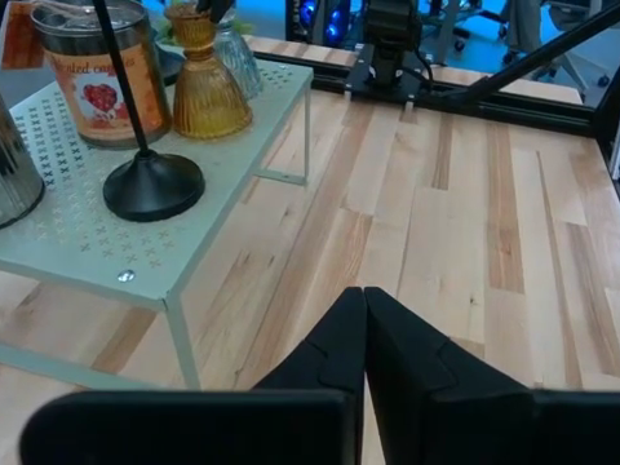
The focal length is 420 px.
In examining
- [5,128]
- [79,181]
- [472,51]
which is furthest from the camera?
[472,51]

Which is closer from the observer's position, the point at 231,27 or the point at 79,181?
the point at 79,181

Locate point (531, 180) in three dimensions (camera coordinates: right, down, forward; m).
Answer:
(0.318, -0.075, 0.585)

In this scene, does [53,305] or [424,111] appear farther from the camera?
[424,111]

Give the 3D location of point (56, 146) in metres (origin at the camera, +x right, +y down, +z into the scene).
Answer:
(-0.203, -0.069, 0.342)

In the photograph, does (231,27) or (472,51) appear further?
(472,51)

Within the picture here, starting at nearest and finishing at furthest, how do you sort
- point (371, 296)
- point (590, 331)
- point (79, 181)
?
point (371, 296) → point (79, 181) → point (590, 331)

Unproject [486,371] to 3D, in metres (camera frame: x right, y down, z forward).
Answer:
(0.027, 0.021, 0.062)

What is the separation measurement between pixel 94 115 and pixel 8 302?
8.93 inches

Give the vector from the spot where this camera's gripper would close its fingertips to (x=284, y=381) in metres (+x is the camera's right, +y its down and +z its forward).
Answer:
(-0.018, 0.001, -0.049)

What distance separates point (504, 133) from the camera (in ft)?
2.205

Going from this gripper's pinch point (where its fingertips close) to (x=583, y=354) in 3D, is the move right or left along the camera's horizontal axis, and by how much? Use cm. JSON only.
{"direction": "right", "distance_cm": 24.9}

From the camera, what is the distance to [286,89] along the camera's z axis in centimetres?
42.5

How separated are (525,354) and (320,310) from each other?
200 millimetres

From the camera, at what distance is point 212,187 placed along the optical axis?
0.311m

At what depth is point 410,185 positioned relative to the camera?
56.9 cm

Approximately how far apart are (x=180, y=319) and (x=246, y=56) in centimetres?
26.1

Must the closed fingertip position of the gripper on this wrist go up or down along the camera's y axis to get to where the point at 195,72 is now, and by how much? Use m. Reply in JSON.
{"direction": "up", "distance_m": 0.145}

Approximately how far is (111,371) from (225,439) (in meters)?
0.386

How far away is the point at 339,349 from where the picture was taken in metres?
0.070

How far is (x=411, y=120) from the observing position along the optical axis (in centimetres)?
69.2

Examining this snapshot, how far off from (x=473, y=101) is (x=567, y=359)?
475 mm

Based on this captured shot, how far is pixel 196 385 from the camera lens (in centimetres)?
33.3

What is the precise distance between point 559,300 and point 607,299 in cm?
5.6

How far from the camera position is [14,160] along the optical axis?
26.9 cm

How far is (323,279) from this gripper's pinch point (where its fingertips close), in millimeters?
340

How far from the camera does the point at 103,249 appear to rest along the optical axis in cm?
26.5
